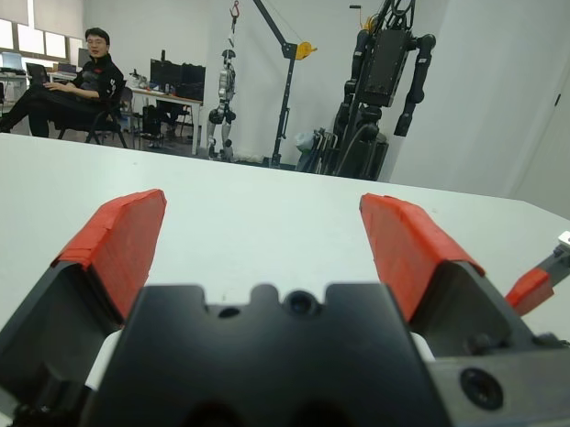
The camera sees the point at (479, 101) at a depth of 296.8 cm.
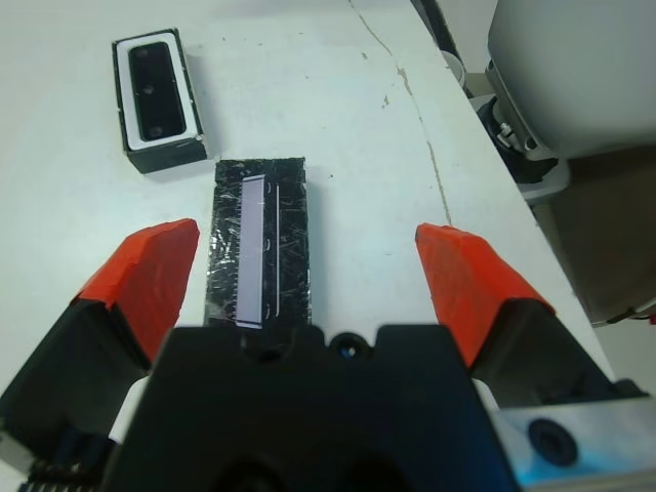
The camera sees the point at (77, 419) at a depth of 6.3 cm.
